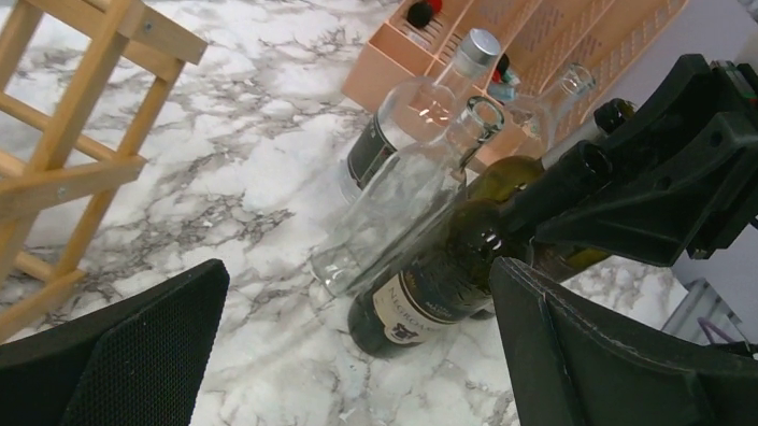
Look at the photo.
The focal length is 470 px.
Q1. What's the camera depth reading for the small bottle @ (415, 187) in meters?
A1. 0.344 m.

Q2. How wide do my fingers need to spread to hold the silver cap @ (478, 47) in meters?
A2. 0.035 m.

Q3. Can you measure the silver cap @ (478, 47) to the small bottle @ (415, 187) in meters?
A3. 0.139 m.

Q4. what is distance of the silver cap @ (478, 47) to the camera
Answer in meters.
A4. 0.388 m.

